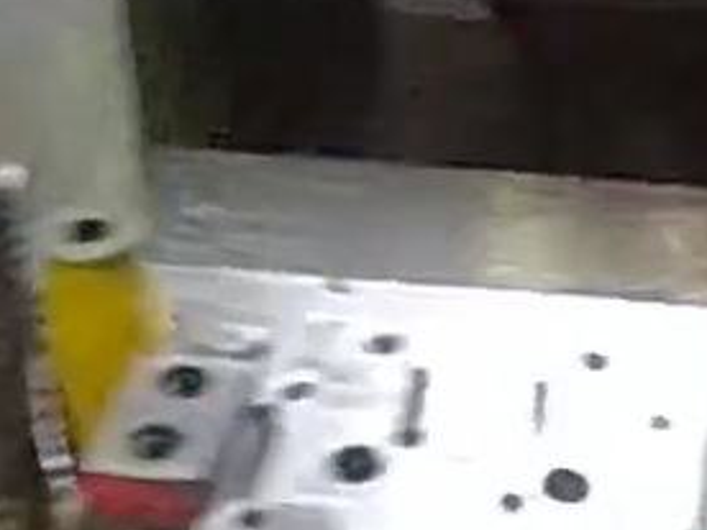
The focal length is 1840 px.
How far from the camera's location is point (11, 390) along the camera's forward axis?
0.57m

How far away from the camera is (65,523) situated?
59.9 centimetres

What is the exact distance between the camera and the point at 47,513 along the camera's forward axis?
1.980 feet

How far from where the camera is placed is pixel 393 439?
0.58m

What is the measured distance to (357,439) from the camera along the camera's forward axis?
0.58 meters

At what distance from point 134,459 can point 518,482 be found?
4.60 inches

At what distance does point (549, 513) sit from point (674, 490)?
1.48 inches

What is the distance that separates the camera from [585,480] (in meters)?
0.55

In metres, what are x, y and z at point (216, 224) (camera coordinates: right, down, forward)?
(-0.112, -0.034, 1.511)

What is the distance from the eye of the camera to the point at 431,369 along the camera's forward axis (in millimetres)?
605

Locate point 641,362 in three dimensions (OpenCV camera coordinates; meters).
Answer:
(0.094, 0.032, 0.601)

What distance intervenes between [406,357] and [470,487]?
0.07 metres

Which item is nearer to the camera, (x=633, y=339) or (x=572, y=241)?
(x=633, y=339)

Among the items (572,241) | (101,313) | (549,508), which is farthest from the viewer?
(572,241)

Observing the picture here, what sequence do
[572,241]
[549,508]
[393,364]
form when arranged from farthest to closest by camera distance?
[572,241]
[393,364]
[549,508]

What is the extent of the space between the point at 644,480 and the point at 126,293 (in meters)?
0.22

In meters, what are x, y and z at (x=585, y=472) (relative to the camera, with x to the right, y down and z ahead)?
(0.070, 0.063, 0.555)

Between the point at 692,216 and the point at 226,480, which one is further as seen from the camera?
the point at 692,216

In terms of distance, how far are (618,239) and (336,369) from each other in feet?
2.80

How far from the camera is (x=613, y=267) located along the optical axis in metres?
1.41

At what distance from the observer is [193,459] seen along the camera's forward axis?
560 millimetres

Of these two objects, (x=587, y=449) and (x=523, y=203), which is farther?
(x=523, y=203)

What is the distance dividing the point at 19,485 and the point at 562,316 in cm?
19.8
